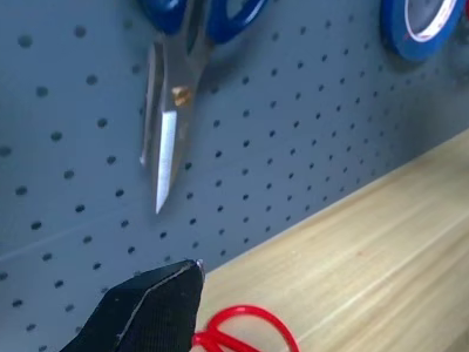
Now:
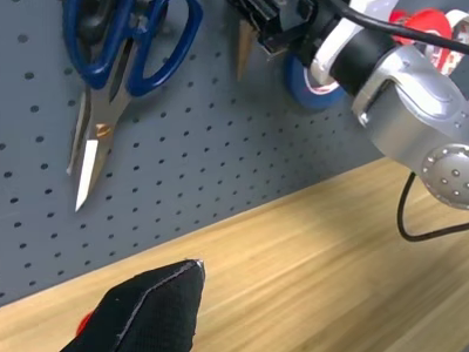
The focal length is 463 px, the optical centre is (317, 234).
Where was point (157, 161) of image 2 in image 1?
[242, 143]
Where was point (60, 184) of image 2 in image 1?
[132, 182]
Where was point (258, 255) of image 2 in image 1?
[366, 249]
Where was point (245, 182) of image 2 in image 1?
[341, 163]
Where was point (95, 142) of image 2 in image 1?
[173, 115]
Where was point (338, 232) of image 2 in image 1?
[452, 212]
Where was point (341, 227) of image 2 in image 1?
[454, 205]
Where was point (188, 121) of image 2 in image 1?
[274, 87]
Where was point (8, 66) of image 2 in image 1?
[53, 18]
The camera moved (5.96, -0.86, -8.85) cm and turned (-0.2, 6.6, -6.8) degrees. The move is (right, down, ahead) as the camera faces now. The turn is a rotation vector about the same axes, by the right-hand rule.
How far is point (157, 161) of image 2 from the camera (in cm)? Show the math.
Match in image 1: (242, 143)
Lens distortion: small
Without the rotation = (242, 143) rotated by (0.2, -6.6, 6.8) degrees = (198, 127)
Shift in x = 198 - 157 = 41 px
Pixels from centre = 198 - 317 = -119 px
Depth = (focal length * move right - pixels from centre * move ahead) / shift = (463 * 5.96 - (-119) * (-8.85)) / 41 = (2759.48 - 1053.15) / 41 = 1706.33 / 41 = 41.6 cm
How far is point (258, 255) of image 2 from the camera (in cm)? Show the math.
Match in image 1: (366, 249)
Lens distortion: small
Without the rotation = (366, 249) rotated by (0.2, -6.6, 6.8) degrees = (311, 250)
Shift in x = 311 - 258 = 53 px
Pixels from centre = 311 - 317 = -6 px
Depth = (focal length * move right - pixels from centre * move ahead) / shift = (463 * 5.96 - (-6) * (-8.85)) / 53 = (2759.48 - 53.1) / 53 = 2706.38 / 53 = 51.1 cm
